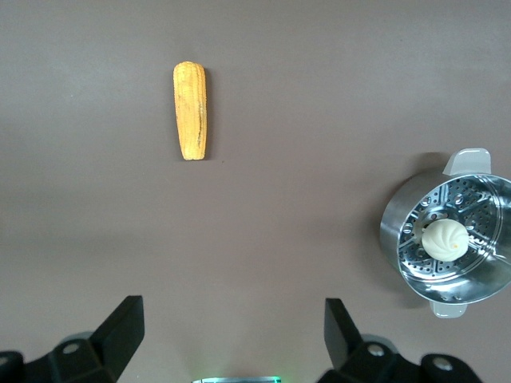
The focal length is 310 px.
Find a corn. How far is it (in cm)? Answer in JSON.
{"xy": [191, 110], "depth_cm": 48.8}
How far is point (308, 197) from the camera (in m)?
0.574
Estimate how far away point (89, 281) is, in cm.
60.9
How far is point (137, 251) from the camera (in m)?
0.594
